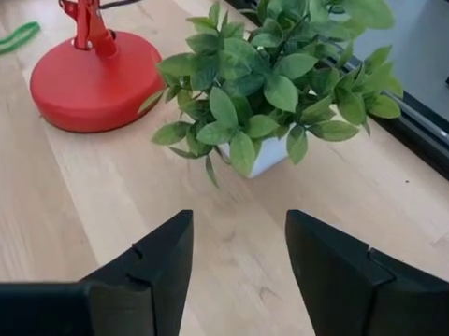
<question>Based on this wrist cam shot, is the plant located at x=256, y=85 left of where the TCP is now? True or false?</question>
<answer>false</answer>
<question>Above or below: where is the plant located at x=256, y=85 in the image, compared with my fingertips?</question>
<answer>In the image, the plant located at x=256, y=85 is above the fingertips.</answer>
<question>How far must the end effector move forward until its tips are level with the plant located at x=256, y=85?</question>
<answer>Estimated 7.9 cm.</answer>
